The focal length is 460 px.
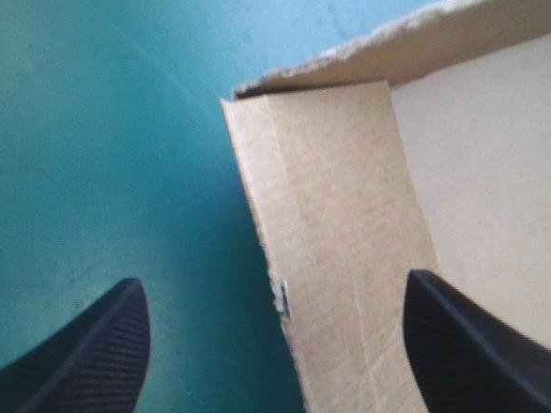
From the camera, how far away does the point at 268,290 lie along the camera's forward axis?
26.6cm

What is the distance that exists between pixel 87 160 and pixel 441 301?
22.2 cm

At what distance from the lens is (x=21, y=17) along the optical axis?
0.26m

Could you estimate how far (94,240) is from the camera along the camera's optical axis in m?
0.27

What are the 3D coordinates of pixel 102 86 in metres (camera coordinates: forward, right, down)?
(0.259, -0.097, -0.068)

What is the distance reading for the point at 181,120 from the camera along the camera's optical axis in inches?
10.22

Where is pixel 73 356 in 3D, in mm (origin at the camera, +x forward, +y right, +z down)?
(82, -35, 26)

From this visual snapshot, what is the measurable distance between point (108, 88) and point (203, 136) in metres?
0.06

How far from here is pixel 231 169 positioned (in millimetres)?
261

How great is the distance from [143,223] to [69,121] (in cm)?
7.1

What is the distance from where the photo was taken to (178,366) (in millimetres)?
272

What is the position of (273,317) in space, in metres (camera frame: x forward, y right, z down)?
(0.267, -0.001, 0.063)

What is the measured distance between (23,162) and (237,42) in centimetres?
14.0

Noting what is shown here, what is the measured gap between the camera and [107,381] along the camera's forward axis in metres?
0.10

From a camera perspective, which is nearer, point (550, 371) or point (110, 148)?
point (550, 371)

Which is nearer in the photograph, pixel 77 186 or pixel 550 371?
pixel 550 371

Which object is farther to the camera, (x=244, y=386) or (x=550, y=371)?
(x=244, y=386)

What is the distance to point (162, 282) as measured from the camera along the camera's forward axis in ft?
0.88

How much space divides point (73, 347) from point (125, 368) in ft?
0.07

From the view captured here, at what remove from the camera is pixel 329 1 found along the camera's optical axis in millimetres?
250

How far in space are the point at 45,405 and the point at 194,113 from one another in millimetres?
206
